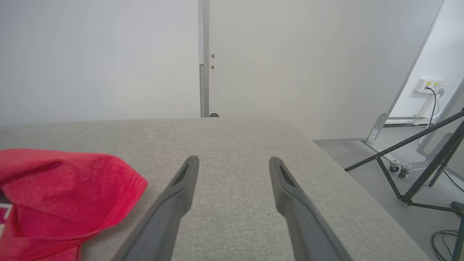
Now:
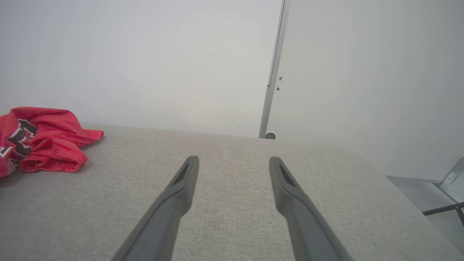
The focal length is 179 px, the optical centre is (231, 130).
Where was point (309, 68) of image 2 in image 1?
[239, 44]
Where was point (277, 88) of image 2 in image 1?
[212, 66]
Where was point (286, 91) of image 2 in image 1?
[221, 69]
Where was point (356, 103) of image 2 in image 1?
[286, 76]
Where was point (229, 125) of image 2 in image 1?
[167, 109]
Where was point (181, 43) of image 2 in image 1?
[94, 21]
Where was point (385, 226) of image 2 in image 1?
[295, 176]
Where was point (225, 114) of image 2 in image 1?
[161, 98]
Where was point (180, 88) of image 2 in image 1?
[103, 73]
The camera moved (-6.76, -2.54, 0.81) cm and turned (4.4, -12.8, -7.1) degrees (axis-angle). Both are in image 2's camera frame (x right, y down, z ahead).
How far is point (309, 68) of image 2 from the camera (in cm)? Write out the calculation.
In image 1: (239, 44)
Lens distortion: small
With the camera's turn undone = (239, 44) rotated by (-4.4, 12.8, 7.1) degrees = (289, 61)
Disparity in x = 289 - 309 = -20 px
Pixels from centre = 289 - 231 = 58 px
Depth = (focal length * move right - pixels from centre * move ahead) / disparity = (179 * (-6.76) - 58 * 0.81) / (-20) = (-1210.04 - 46.98) / (-20) = -1257.02 / (-20) = 62.9 cm
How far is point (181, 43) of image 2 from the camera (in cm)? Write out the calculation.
In image 1: (94, 21)
Lens distortion: too large to triangulate
Estimated depth ≈ 54.4 cm
